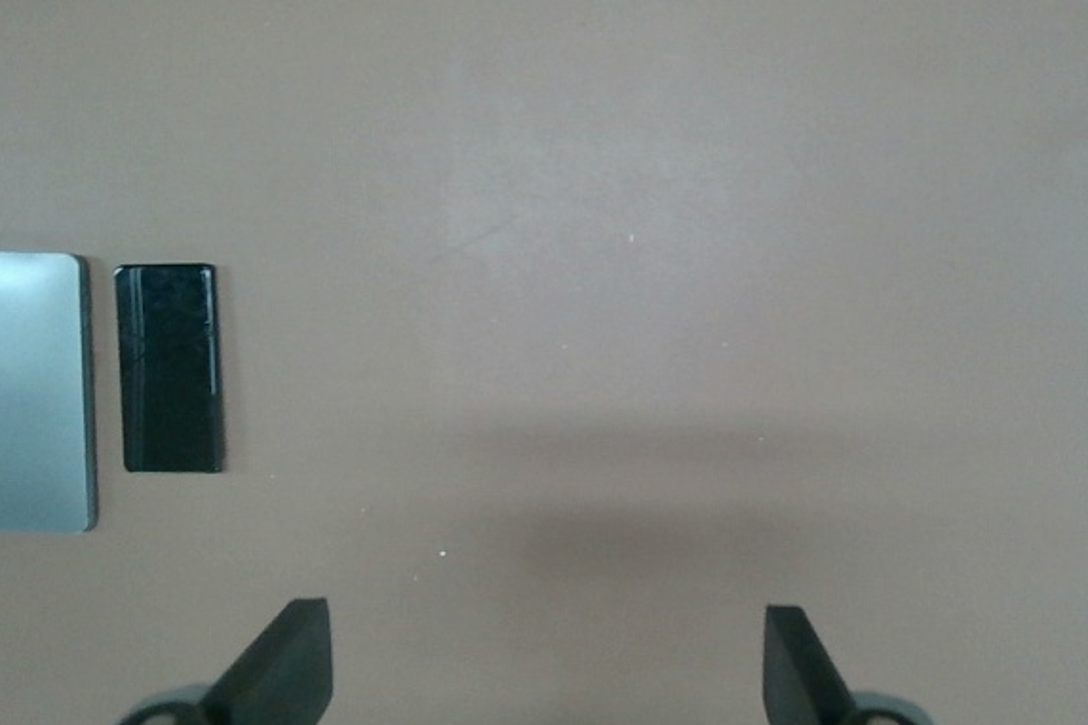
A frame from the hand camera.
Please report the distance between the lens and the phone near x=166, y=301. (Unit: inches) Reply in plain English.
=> The estimated depth of the phone near x=166, y=301 from the camera is 21.5 in.
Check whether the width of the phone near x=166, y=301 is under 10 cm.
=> Yes.
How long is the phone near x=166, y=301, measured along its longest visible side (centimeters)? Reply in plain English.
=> The physical length of the phone near x=166, y=301 comes to roughly 15.5 cm.
